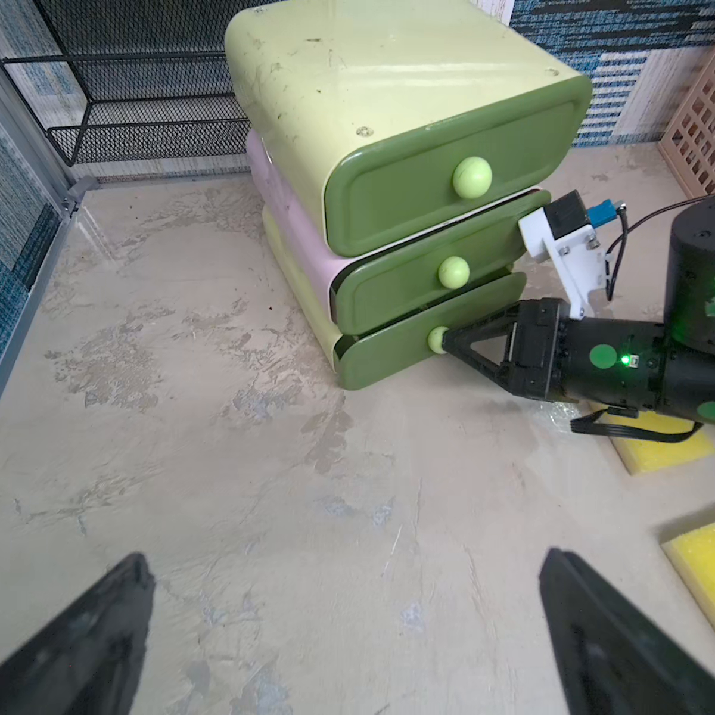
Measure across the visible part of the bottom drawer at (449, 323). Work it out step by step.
Actual size ≈ 18.7 cm
Edges: (334, 369), (518, 297)
Size in the image = √((518 - 334)² + (369 - 297)²) = 198 px
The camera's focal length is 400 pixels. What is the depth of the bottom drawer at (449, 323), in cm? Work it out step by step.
Depth = focal length × actual size / size in the image = 400 × 18.7 / 198 = 37.8 cm
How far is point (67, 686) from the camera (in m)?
0.064
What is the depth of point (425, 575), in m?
0.305
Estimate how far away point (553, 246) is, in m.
0.293
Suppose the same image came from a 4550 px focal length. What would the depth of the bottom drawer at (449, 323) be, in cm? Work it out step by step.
Depth = focal length × actual size / size in the image = 4550 × 18.7 / 198 = 429.7 cm
